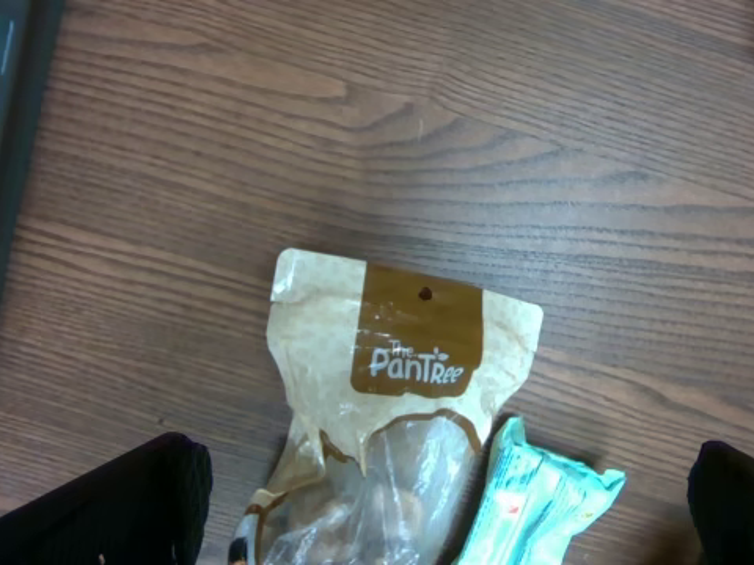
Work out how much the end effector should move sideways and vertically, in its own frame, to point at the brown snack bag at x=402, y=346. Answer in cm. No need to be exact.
2 centimeters to the left, 7 centimeters down
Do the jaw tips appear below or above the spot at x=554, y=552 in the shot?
above
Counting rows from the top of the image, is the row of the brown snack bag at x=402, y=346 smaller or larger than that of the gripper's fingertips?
smaller
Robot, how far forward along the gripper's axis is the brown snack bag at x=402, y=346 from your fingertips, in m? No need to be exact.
0.14 meters
